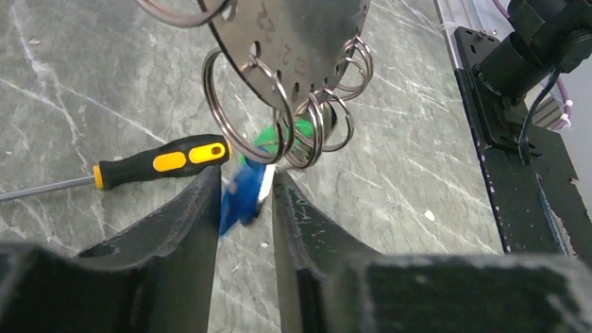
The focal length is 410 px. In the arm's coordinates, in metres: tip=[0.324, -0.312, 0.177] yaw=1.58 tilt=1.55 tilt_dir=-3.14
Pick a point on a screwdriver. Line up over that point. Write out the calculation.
Screwdriver: at (190, 153)
Spot straight below the gripper: (197, 297)
Error right in the image ~ -0.018 m
Error up in the image ~ 0.092 m
Image right, in the arm's axes = (cos(yaw), sin(yaw)) = (cos(1.58), sin(1.58)) = (-0.009, 1.000)
Image up, in the arm's axes = (-sin(yaw), cos(yaw)) = (-1.000, -0.009)
Move = error right * image right + error up * image up = -0.018 * (-0.009, 1.000) + 0.092 * (-1.000, -0.009) = (-0.092, -0.019) m
Goal = tip + move = (0.324, -0.312) + (-0.092, -0.019) = (0.232, -0.331) m
Distance to move = sqrt((-0.092)**2 + (-0.019)**2) = 0.094 m
Lined up before the move (within 0.02 m)? 0.094 >= 0.02, so no
